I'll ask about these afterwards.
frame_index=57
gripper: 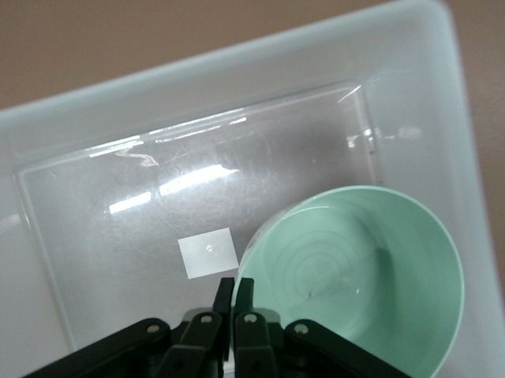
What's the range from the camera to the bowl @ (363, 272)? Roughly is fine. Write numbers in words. nineteen centimetres
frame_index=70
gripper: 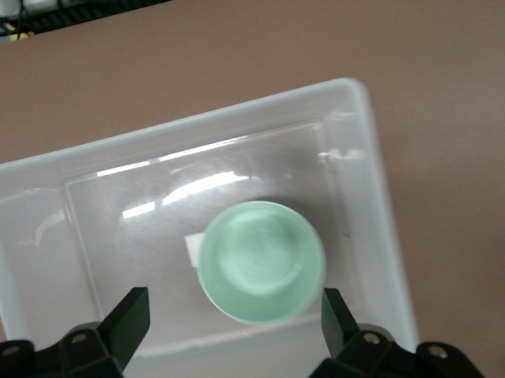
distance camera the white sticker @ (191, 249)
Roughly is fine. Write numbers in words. thirty-four centimetres
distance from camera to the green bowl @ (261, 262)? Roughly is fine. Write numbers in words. thirty-four centimetres
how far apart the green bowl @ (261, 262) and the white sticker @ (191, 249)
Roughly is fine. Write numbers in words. eight centimetres
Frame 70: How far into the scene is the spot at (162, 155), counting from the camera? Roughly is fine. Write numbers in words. thirty-three centimetres
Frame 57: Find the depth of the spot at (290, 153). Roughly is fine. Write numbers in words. twenty-five centimetres
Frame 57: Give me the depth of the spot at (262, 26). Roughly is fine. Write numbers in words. twenty-four centimetres
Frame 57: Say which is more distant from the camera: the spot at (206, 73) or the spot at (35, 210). the spot at (35, 210)
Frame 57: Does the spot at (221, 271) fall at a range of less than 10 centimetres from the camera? no
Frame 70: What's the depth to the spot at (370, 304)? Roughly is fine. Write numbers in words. thirty-two centimetres
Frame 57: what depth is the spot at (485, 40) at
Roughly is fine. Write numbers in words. twenty-four centimetres
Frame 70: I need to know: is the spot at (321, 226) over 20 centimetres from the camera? yes
